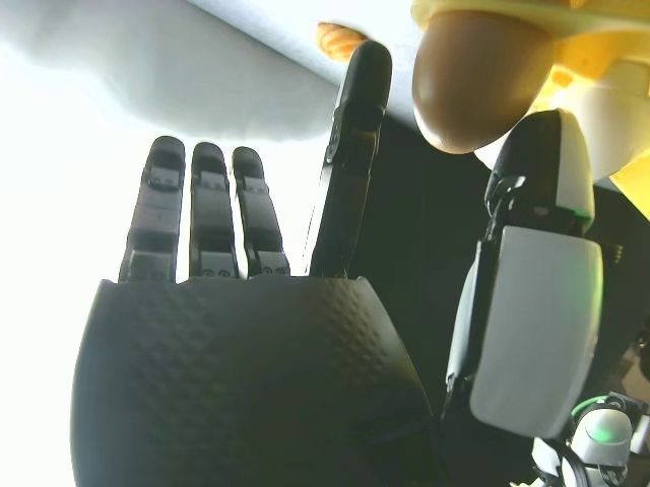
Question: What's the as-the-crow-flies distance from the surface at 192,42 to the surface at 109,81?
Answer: Roughly 8.2 centimetres

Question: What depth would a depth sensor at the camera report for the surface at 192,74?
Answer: Roughly 29.4 centimetres

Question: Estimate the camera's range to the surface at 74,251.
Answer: Roughly 27.2 centimetres

